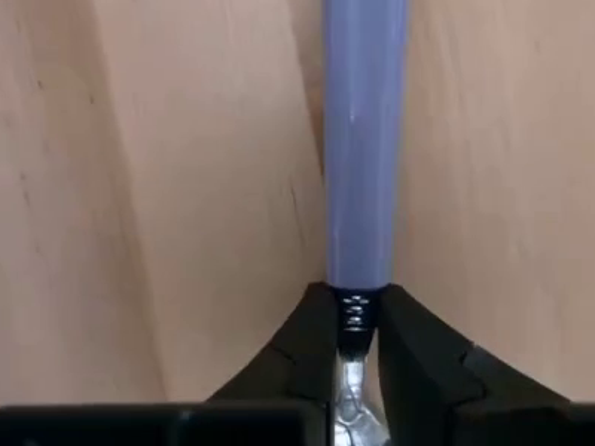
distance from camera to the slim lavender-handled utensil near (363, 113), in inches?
3.7 in
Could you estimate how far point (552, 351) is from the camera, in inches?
4.1 in
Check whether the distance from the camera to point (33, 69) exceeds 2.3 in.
yes
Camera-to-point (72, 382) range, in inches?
4.3 in
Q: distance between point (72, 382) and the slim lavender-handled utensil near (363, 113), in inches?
3.4 in
